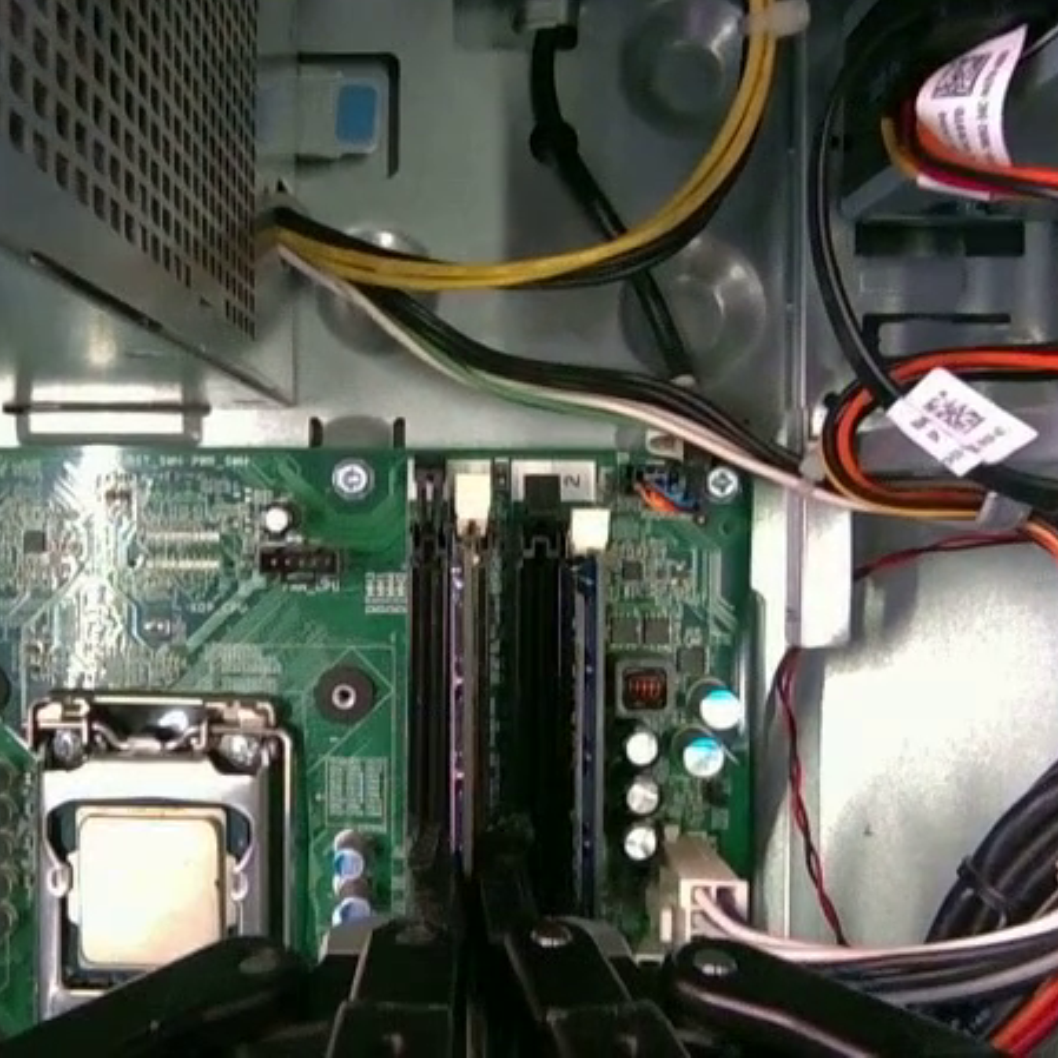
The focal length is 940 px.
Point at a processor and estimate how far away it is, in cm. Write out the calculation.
Location: (147, 880)
Edge pixels: (69, 891), (222, 891)
Apparent span = 222 - 69 = 153 px
True span ≈ 3.1 cm
Depth = focal length · true span / apparent span = 940 · 3.1 / 153 = 19.0 cm
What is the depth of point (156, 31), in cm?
10.4
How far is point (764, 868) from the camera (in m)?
0.19
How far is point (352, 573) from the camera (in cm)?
18.7
